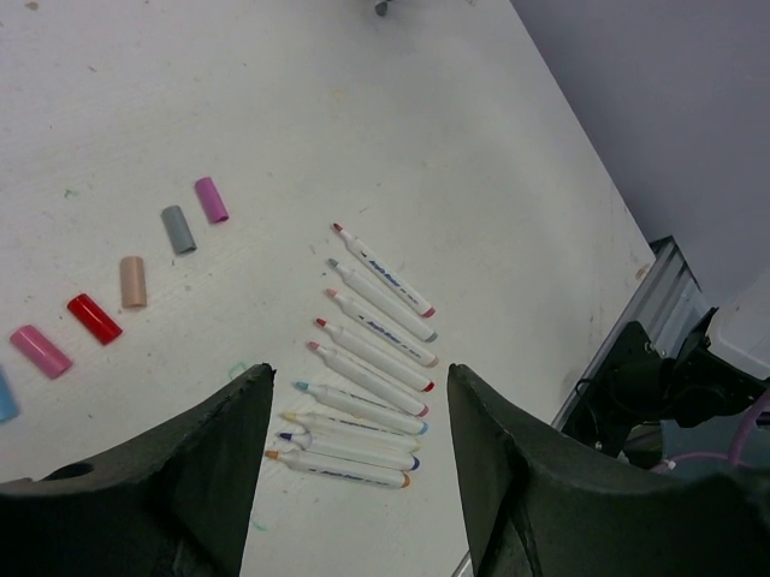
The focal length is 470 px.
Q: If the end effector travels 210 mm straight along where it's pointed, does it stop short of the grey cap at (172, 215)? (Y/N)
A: N
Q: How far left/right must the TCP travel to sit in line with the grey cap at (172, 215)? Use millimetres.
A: 134 to the left
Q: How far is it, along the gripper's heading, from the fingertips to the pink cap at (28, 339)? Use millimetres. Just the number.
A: 66
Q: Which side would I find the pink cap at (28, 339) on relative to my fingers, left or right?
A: left
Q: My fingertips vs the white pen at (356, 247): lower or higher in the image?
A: lower
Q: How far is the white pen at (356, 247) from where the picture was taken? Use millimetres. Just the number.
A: 377
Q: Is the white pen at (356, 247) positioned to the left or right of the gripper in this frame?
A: left
